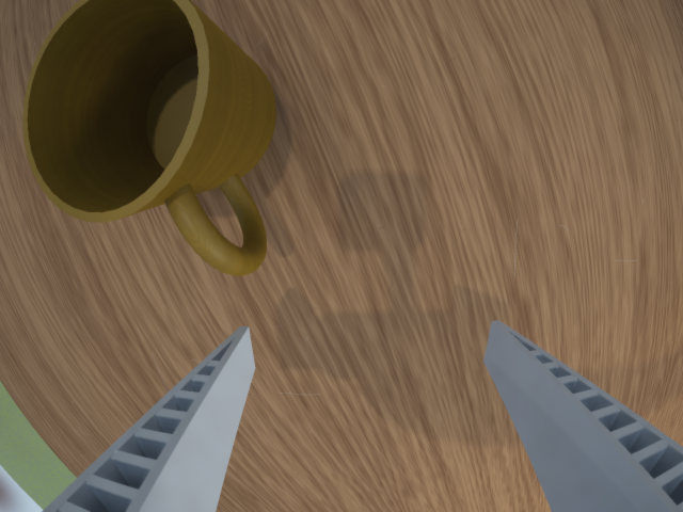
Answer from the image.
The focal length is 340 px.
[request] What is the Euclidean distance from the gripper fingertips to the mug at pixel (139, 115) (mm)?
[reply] It measures 155 millimeters.
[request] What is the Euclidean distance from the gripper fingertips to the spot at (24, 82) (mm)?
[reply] It measures 279 millimeters.
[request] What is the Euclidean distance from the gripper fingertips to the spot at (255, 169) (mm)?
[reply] It measures 104 millimeters.
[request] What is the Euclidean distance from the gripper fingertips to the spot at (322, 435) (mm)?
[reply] It measures 137 millimeters.
